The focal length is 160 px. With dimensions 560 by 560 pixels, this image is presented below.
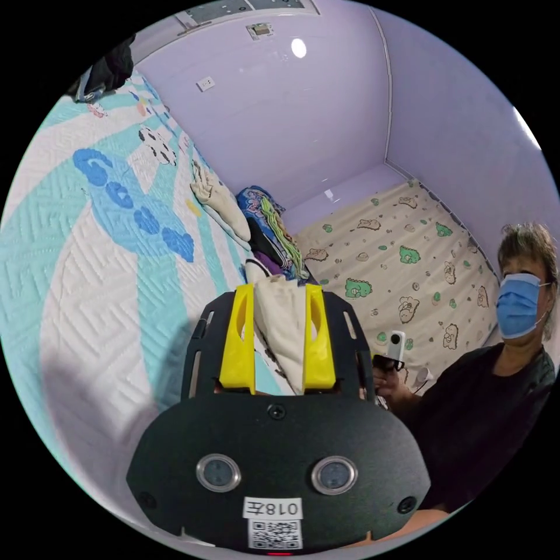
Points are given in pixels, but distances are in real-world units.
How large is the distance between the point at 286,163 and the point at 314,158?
1.375 feet

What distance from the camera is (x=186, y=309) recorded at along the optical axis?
0.226m

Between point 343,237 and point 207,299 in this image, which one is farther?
point 343,237

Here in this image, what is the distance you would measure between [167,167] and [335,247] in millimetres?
1850

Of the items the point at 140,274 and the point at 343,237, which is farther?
the point at 343,237

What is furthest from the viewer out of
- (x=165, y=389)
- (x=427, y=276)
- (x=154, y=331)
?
(x=427, y=276)

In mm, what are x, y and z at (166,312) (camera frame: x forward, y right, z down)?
(185, -155, 36)

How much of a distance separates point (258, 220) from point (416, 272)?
1.882 meters

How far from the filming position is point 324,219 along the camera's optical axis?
2090 millimetres

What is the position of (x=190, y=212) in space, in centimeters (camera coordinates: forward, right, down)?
(42.3, -27.9, -21.9)

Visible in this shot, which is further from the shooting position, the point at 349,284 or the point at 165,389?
the point at 349,284

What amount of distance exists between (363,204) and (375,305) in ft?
4.601

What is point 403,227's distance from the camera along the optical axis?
1.716 m

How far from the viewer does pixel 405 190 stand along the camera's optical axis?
182.1 centimetres

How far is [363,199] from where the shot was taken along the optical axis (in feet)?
6.562

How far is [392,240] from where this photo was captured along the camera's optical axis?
1.724 m

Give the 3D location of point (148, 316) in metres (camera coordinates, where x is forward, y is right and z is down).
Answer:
(0.152, -0.157, 0.036)

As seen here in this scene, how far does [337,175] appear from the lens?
7.070 ft

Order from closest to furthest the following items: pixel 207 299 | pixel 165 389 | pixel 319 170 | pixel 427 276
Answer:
1. pixel 165 389
2. pixel 207 299
3. pixel 427 276
4. pixel 319 170

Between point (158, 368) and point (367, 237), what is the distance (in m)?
2.177

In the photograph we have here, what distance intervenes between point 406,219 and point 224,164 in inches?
91.61

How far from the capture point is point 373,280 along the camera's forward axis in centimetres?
168.9

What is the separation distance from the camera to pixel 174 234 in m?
0.295
